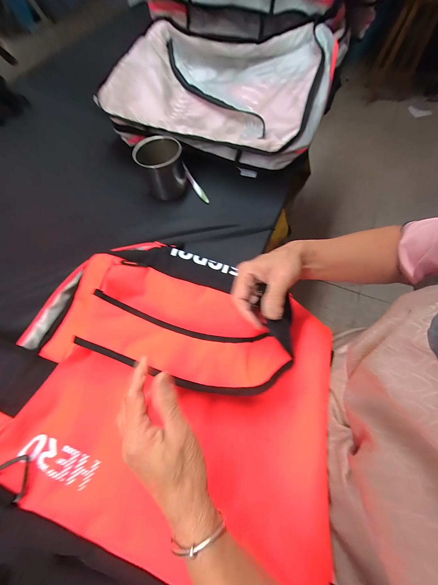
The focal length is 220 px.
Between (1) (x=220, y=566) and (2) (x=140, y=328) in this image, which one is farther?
(2) (x=140, y=328)

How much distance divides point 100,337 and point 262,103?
0.602 metres

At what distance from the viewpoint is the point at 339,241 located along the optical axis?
33.8 cm

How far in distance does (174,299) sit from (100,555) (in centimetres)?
31.7

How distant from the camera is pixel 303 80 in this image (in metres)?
0.469

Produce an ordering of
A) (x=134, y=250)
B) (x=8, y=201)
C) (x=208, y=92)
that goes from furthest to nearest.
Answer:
(x=208, y=92) > (x=8, y=201) > (x=134, y=250)

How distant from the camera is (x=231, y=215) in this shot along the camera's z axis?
50.2 centimetres

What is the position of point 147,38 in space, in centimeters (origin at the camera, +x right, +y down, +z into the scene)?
(-18.9, -67.5, 57.9)

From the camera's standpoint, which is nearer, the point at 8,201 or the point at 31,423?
the point at 31,423

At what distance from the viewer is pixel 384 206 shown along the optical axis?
167.5 cm

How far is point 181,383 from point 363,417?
21.0 cm

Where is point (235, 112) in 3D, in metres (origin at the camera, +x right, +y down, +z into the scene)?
(0.037, -0.413, 0.501)

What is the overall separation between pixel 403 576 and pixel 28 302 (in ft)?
2.042

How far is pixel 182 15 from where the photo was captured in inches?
26.82

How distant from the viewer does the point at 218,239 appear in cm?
46.5

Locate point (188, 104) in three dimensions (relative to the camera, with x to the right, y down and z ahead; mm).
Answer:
(-76, -468, 543)

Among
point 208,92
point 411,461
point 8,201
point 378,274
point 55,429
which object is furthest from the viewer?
point 208,92

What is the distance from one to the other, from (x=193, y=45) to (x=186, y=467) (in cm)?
87.3

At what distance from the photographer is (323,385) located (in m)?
0.324

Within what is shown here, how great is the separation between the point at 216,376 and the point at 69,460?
214 millimetres

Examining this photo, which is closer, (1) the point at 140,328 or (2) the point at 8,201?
(1) the point at 140,328

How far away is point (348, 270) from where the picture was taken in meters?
0.336

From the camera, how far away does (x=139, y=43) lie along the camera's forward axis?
1.828ft
